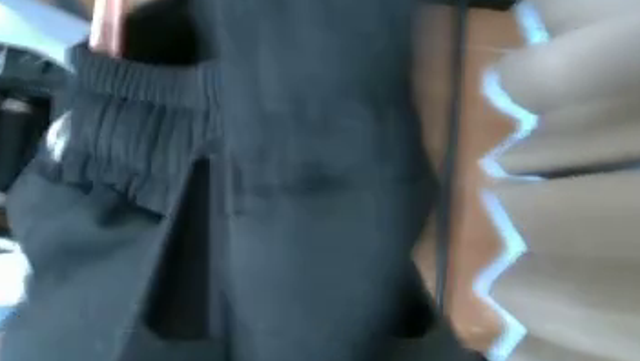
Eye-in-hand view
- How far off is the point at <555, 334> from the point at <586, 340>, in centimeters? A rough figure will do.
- Around 10 centimeters.
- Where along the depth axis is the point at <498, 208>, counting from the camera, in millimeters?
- Around 1282 millimeters.
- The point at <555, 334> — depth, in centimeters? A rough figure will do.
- Around 115 centimeters.
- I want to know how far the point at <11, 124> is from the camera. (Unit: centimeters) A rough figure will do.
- Around 88 centimeters.
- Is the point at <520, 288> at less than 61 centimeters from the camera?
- No.
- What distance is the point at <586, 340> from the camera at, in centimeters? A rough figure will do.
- Around 105 centimeters.
